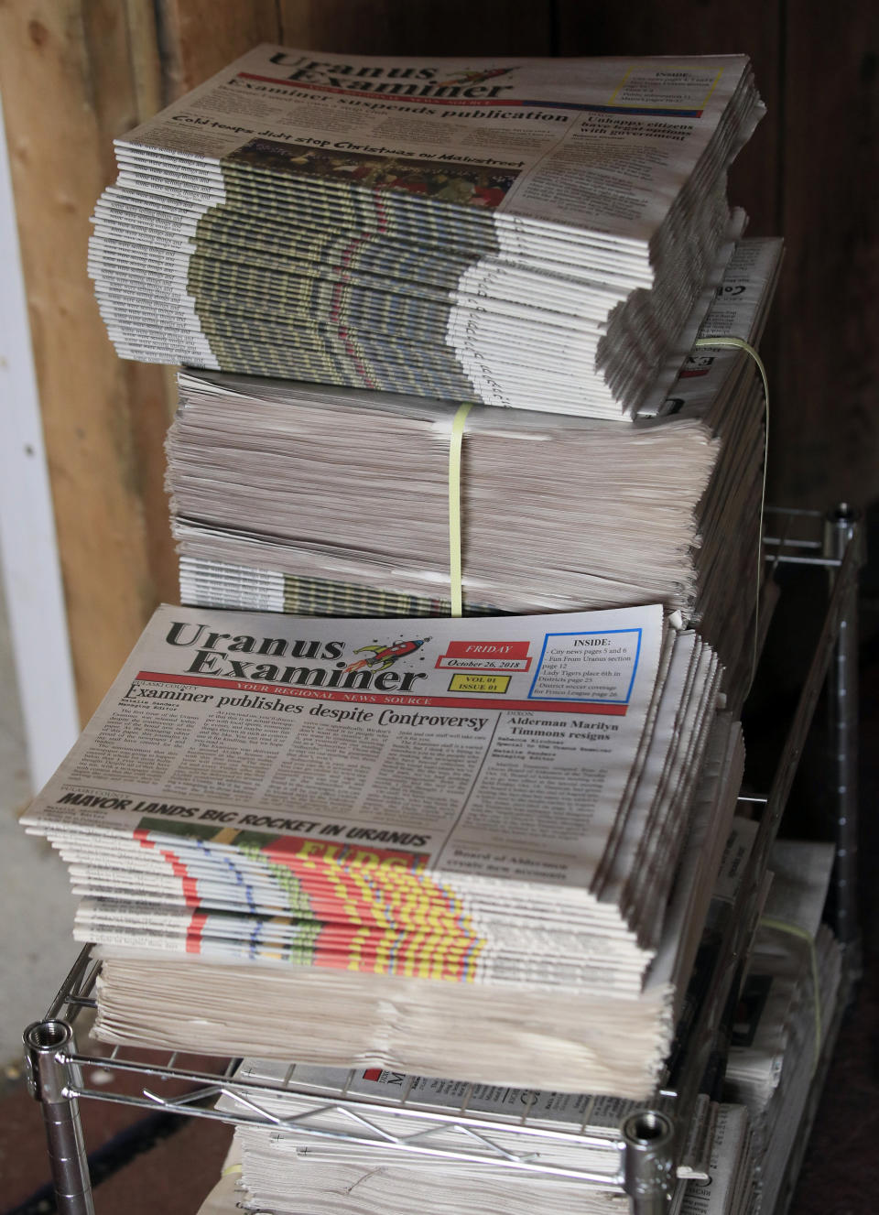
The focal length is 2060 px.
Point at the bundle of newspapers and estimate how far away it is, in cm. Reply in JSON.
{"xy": [404, 839], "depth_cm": 92.8}
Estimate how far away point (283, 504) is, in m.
1.079
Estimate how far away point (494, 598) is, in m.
1.066
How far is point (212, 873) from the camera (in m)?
0.944
